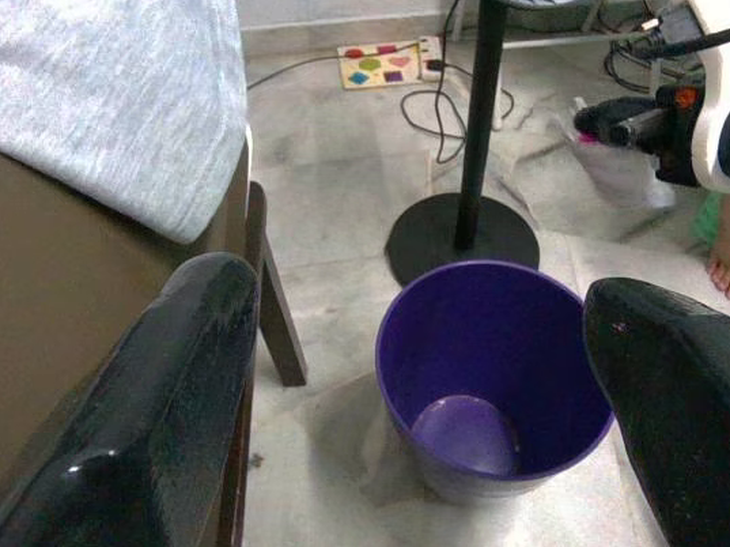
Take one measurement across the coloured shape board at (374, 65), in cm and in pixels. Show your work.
Physical size ≈ 20.6 cm
Endpoints: (340, 69), (418, 61)
Apparent size = √((418 - 340)² + (69 - 61)²) = 78 px
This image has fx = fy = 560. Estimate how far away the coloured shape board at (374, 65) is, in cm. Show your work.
Depth = focal length × physical size / apparent size = 560 × 20.6 / 78 = 147.9 cm
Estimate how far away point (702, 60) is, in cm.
29.0
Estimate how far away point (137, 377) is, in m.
0.062
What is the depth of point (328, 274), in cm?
103.8
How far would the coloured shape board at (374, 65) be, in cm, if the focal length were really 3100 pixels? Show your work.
Depth = focal length × physical size / apparent size = 3100 × 20.6 / 78 = 818.7 cm
